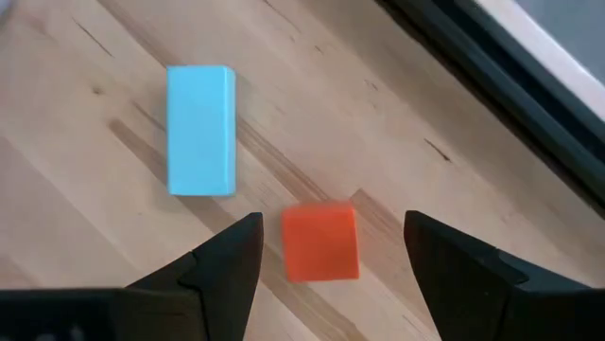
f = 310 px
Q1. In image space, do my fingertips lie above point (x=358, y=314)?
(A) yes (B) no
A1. A

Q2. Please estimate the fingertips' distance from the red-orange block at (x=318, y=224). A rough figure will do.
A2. 0.02 m

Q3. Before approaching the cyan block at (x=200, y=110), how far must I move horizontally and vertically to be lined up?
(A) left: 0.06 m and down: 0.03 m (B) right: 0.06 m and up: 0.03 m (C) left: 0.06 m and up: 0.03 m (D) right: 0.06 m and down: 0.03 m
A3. C

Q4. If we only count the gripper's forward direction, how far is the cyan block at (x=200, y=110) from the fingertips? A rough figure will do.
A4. 0.05 m

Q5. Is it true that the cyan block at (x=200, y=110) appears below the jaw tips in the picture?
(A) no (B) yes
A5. A

